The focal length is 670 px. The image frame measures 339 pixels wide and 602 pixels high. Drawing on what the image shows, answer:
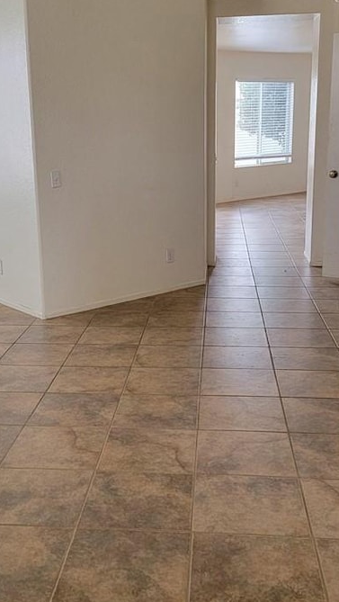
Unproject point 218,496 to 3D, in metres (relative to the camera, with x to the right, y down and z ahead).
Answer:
(0.20, 0.79, 2.76)

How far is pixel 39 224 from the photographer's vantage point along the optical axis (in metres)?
4.86

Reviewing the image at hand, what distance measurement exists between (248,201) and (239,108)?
159cm

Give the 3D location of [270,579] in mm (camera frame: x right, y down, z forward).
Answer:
(333, 922, 2262)

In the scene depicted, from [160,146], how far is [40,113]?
3.75 ft

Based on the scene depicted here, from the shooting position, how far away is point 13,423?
3.43 meters

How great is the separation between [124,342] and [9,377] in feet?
2.89

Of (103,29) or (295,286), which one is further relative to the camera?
(295,286)

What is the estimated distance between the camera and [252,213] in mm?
10280

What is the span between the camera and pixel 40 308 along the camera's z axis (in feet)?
16.7

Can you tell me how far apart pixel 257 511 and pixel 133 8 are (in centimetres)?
390

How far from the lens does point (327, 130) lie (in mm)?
6435

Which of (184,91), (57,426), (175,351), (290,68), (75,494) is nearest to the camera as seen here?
(75,494)

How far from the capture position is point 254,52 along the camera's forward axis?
11.3m

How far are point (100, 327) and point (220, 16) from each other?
339 centimetres

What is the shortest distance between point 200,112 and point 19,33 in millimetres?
1721

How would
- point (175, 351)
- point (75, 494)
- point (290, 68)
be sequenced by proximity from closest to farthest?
point (75, 494) < point (175, 351) < point (290, 68)

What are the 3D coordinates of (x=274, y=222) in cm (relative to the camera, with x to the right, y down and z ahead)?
(147, -110, 939)

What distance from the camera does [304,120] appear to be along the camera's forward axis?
1251 centimetres

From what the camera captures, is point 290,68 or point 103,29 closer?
point 103,29

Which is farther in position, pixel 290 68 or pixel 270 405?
pixel 290 68

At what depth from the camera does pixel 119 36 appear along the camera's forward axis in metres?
4.97

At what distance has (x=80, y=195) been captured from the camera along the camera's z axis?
5.02m
